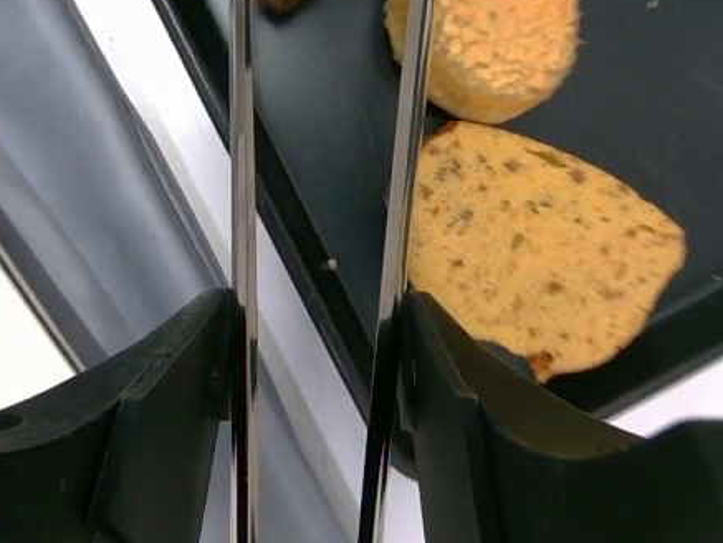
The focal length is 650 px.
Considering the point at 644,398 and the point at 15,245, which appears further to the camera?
the point at 644,398

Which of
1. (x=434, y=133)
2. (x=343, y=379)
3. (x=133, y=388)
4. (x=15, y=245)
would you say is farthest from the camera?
(x=343, y=379)

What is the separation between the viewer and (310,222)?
9.64 inches

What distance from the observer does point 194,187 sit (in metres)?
0.234

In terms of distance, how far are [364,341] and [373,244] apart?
0.039m

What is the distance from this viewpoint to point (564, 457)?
0.146 ft

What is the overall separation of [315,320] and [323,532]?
3.34 inches

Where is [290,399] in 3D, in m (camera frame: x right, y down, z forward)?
(-0.028, 0.049, 0.256)

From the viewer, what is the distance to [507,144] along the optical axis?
22.9cm

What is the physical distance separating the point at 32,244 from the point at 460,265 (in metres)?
0.149

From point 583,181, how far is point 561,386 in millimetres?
87

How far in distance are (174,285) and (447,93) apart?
0.116 m

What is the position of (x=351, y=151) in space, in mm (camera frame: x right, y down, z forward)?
(-4, -45, 242)

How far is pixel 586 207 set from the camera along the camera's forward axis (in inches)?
9.43

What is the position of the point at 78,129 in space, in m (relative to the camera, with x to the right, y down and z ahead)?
(-0.094, -0.047, 0.210)

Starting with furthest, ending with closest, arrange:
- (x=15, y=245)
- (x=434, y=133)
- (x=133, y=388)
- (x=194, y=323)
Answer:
(x=434, y=133), (x=15, y=245), (x=194, y=323), (x=133, y=388)

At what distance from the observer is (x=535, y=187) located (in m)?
0.234

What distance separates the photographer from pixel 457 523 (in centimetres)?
8.5

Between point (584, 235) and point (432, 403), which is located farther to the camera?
point (584, 235)

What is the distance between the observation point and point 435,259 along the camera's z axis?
0.233 meters

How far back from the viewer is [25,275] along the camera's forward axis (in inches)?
8.16

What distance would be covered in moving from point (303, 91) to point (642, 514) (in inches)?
8.36

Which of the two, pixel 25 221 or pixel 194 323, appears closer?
pixel 194 323
